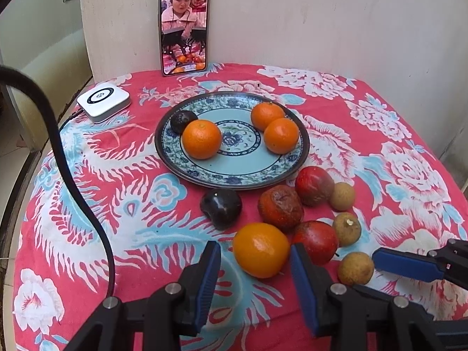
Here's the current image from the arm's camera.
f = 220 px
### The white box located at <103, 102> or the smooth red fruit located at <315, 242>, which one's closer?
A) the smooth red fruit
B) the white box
A

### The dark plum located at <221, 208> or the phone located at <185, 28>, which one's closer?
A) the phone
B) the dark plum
B

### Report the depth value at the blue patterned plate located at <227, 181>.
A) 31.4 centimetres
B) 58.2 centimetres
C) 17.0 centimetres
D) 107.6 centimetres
C

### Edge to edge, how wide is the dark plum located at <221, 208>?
2.6 centimetres

